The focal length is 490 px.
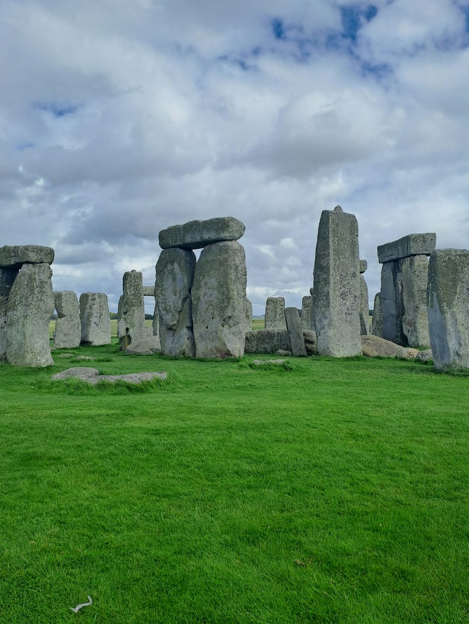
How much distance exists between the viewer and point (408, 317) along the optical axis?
53.9ft

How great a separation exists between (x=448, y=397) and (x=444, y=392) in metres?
0.49

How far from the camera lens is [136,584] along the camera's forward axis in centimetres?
253

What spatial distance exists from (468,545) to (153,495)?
2.08 m

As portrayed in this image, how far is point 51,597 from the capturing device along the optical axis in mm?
2440

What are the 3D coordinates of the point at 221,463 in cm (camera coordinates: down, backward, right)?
(127, -413, -11)

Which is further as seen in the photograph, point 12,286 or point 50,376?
point 12,286

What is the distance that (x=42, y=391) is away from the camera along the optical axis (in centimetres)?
799

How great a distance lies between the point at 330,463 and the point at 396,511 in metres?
0.94

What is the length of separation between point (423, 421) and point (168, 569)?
3.68 metres

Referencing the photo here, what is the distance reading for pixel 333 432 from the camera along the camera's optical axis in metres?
5.02

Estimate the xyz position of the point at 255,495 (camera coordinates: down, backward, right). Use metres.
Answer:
(1.31, -3.51, 0.15)

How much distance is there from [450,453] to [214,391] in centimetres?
409

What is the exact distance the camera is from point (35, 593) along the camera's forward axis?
247 cm

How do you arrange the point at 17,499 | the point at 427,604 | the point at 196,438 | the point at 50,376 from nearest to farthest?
the point at 427,604 < the point at 17,499 < the point at 196,438 < the point at 50,376

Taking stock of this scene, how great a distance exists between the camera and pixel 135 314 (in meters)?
18.7

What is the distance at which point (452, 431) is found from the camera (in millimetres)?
5003

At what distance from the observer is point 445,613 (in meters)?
2.25

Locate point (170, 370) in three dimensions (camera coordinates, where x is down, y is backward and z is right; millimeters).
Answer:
(1060, -8830, -1158)

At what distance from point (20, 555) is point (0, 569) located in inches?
5.1

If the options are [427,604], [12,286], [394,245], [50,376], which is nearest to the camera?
[427,604]

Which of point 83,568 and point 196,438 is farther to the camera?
point 196,438

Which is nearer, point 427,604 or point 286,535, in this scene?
point 427,604
